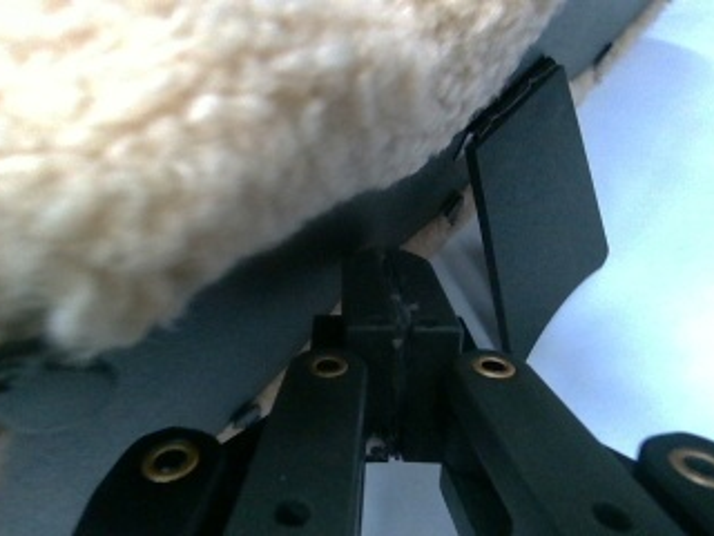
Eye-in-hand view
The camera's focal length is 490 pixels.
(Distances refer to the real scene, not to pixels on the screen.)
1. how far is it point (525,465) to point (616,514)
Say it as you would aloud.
one centimetre
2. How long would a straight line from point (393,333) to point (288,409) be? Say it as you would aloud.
two centimetres
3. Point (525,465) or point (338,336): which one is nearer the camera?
point (525,465)
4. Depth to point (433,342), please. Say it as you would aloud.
eight centimetres
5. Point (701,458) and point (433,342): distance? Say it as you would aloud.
four centimetres
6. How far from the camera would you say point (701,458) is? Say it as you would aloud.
six centimetres
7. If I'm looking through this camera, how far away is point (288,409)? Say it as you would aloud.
six centimetres
